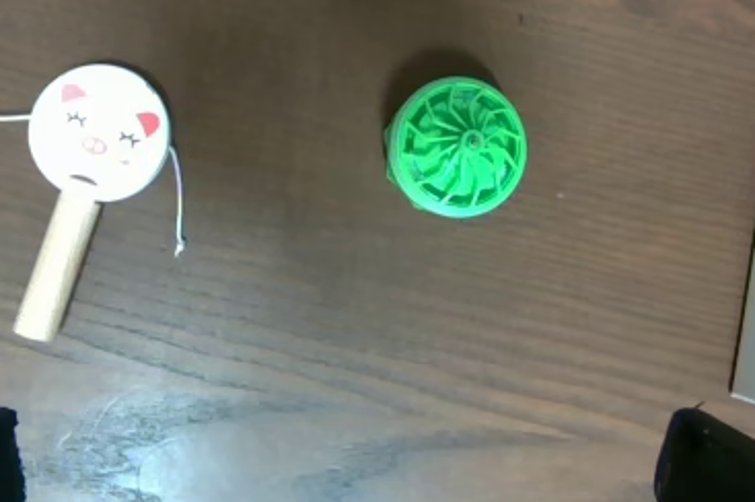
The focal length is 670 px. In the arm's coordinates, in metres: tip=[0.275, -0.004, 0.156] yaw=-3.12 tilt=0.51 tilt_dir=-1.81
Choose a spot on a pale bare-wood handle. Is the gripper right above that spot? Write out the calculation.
Pale bare-wood handle: at (70, 227)
Spot straight below the gripper: (264, 311)
Error right in the image ≈ -0.071 m
Error up in the image ≈ 0.033 m
Image right, in the arm's axes = (cos(yaw), sin(yaw)) = (cos(-3.12), sin(-3.12)) = (-1.000, -0.022)
Image up, in the arm's axes = (-sin(yaw), cos(yaw)) = (0.022, -1.000)
Move = error right × image right + error up × image up = -0.071 × (-1.000, -0.022) + 0.033 × (0.022, -1.000) = (0.072, -0.031) m
New position = tip + move = (0.275, -0.004) + (0.072, -0.031) = (0.347, -0.035) m
Distance to move = √(0.072² + (-0.031)²) = 0.078 m
Lined up (within 0.02 m)? 0.078 ≥ 0.02, so no
